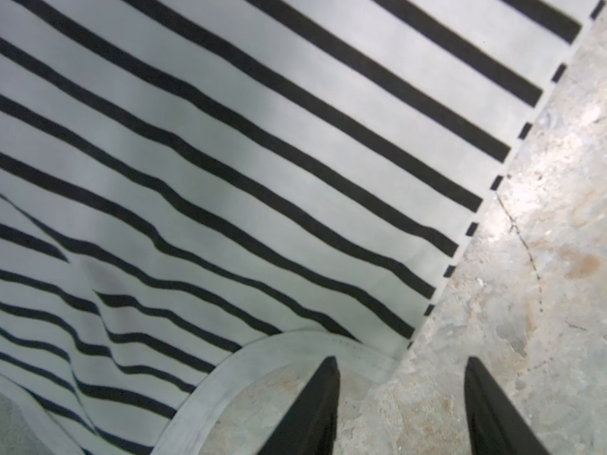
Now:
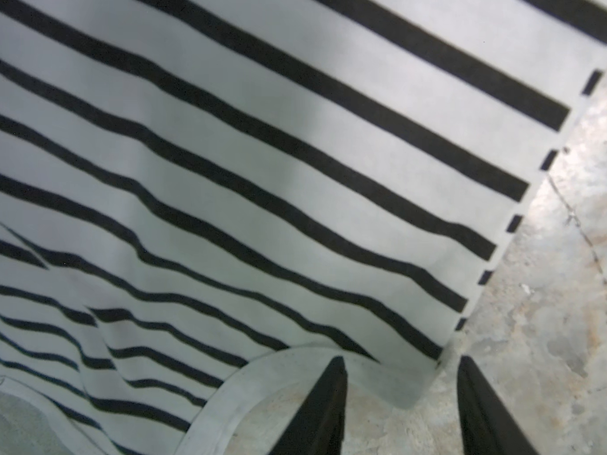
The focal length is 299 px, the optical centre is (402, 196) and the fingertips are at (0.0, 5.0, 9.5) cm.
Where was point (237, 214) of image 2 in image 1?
[250, 212]
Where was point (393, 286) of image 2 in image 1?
[377, 277]
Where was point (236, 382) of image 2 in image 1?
[227, 367]
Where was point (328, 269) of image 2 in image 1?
[324, 261]
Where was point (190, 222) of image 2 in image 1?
[209, 218]
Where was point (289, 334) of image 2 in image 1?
[284, 320]
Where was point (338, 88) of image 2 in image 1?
[341, 117]
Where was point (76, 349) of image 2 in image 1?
[69, 337]
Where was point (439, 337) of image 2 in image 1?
[412, 321]
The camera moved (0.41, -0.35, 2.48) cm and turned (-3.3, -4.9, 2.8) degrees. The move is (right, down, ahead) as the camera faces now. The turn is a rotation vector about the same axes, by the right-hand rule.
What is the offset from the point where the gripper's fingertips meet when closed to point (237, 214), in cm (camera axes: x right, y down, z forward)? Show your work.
In image 1: (250, 212)
Lens distortion: small
With the camera's turn undone = (250, 212) rotated by (3.3, 4.9, -2.8) degrees = (282, 201)
Shift in x = 282 - 237 = 45 px
Pixels from centre = 282 - 402 = -120 px
Depth = (focal length * move right - pixels from centre * move ahead) / shift = (299 * 0.41 - (-120) * 2.48) / 45 = (122.59 - (-297.6)) / 45 = 420.19 / 45 = 9.3 cm
Right of the camera = (x - centre x) * depth / focal length = (237 - 402) * 9.3 / 299 = -5.1 cm
Down from the camera = (y - centre y) * depth / focal length = (214 - 196) * 9.3 / 299 = 0.6 cm
From the fingertips = (right, down, depth) - fingertips = (-5.1, 0.6, 9.3) - (0.0, 5.0, 9.5) = (-5.1, -4.4, -0.2) cm
Between the fingers? no
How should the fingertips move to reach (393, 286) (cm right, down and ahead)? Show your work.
In image 1: (377, 277)
Lens distortion: small
With the camera's turn undone = (377, 277) rotated by (3.3, 4.9, -2.8) degrees = (406, 259)
Shift in y = 259 - 286 = -27 px
Pixels from centre = 259 - 196 = 63 px
Depth = (focal length * move down - pixels from centre * move ahead) / shift = (299 * (-0.35) - 63 * 2.48) / (-27) = (-104.65 - 156.24) / (-27) = -260.89 / (-27) = 9.7 cm
Right of the camera ~ -0.3 cm
Down from the camera ~ 2.7 cm
From the fingertips = (right, down, depth) - fingertips = (-0.3, 2.7, 9.7) - (0.0, 5.0, 9.5) = (-0.3, -2.3, 0.2) cm
Between the fingers? no
